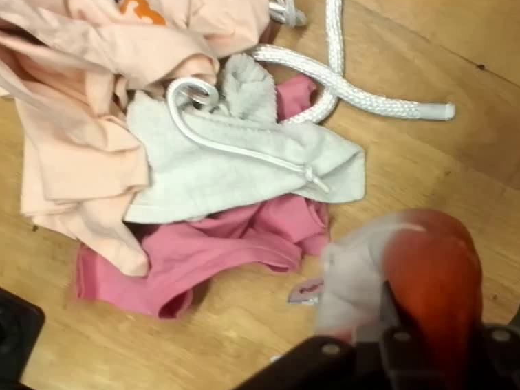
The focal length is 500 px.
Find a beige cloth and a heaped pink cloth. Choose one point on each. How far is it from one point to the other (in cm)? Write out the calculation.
Beige cloth: at (65, 49), depth ≈ 32.9 cm
Heaped pink cloth: at (263, 232), depth ≈ 42.3 cm
Difference in the image plane ≈ 16.5 cm
Depth difference = 42.3 - 32.9 = 9.4 cm
Total distance = √(difference in the image plane² + depth difference²) = √(16.5² + 9.4²) = 19.0 cm
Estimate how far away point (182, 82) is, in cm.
35.3
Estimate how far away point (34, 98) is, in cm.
34.6
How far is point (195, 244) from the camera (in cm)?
37.4
